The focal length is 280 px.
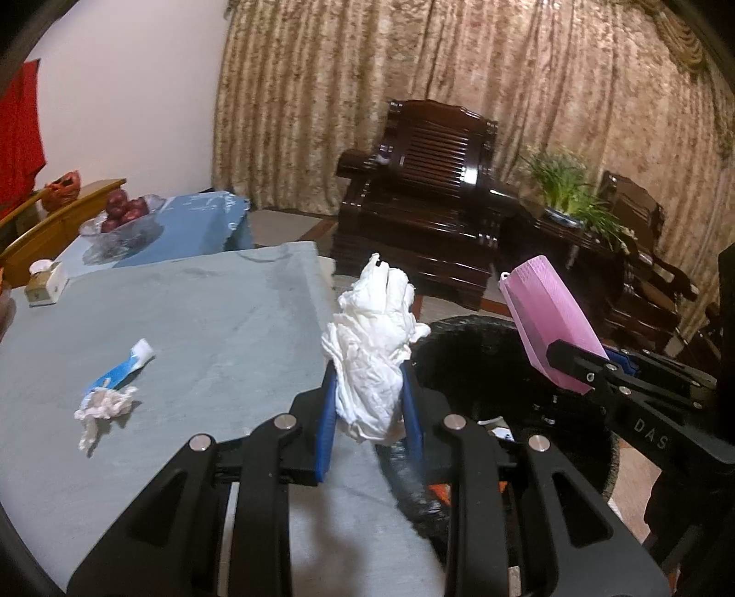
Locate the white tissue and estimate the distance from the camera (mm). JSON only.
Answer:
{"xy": [372, 349], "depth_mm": 116}

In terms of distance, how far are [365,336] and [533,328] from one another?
0.117m

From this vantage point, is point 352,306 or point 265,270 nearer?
point 352,306

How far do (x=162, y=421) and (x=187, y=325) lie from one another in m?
0.158

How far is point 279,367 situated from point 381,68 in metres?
2.019

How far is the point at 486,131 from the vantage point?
1408 millimetres

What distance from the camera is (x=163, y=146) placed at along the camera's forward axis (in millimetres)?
1420

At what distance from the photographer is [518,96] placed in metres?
1.337

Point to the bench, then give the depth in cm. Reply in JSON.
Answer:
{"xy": [206, 321], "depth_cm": 35.7}

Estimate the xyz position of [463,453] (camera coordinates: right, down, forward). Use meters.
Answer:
(0.024, 0.039, 0.062)

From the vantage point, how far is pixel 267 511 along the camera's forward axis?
0.144ft

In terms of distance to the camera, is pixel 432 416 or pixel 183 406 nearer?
pixel 432 416

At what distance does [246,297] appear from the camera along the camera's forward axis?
410 millimetres

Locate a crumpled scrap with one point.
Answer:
[104, 406]

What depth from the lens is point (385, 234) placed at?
1.284 m

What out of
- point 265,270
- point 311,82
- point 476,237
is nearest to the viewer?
point 265,270

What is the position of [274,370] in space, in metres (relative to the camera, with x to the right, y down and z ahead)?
(-0.113, 0.081, 0.312)

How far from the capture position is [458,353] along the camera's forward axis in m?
0.388

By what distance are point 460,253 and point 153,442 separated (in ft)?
4.184

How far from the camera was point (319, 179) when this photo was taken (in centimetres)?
203.2

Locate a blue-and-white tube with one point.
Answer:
[121,367]
